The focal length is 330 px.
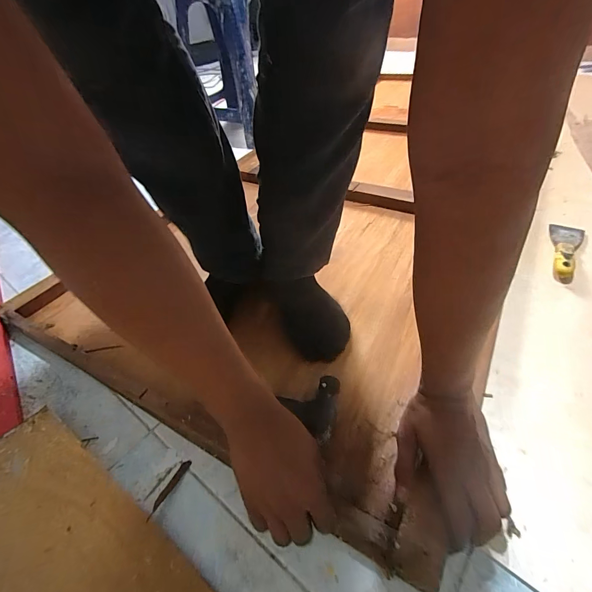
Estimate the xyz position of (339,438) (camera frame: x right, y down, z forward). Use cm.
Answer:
(5.7, 18.7, 43.7)

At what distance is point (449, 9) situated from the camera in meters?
0.185

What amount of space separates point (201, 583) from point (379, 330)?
0.403 meters

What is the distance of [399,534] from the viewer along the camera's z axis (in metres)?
0.333

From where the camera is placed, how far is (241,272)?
57.4 cm

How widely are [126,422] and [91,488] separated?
92 millimetres

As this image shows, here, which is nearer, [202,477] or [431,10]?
[431,10]

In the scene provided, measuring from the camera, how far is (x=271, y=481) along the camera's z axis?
31.6cm

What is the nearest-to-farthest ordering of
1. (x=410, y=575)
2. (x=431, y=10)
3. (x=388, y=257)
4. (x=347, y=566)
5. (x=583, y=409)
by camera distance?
(x=431, y=10)
(x=410, y=575)
(x=347, y=566)
(x=583, y=409)
(x=388, y=257)

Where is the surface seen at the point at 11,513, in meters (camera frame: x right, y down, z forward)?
(-0.325, 0.249, 0.382)

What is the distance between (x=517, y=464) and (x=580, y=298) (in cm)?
34.5

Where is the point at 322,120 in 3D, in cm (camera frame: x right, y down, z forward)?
(2.8, -18.9, 36.0)

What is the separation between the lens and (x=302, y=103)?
36.4 cm

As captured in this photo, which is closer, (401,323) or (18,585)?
(18,585)

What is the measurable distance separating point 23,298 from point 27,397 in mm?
221

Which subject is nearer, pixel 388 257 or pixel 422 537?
pixel 422 537

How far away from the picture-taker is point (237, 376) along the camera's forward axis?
0.322 meters

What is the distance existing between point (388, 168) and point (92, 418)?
38.06 inches

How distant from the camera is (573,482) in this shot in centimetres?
38.9

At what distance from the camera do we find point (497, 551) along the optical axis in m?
0.348

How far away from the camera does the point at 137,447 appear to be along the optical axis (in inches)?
18.04

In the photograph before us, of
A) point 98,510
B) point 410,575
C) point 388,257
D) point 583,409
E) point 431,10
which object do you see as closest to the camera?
point 431,10

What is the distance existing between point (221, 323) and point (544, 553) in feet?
1.324
